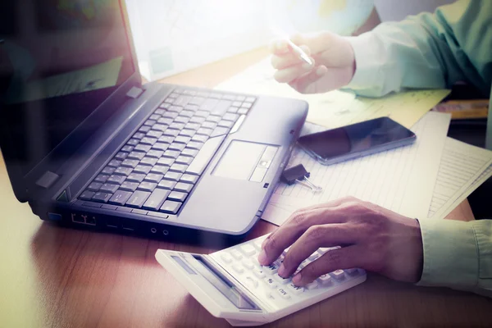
The calculator located at <251, 283>, length end to end?
[A] 0.11 metres
[B] 0.18 metres
[C] 0.07 metres
[B]
i need the depth for the smartphone located at <356, 140>
[A] 0.77 metres
[B] 1.10 metres
[A]
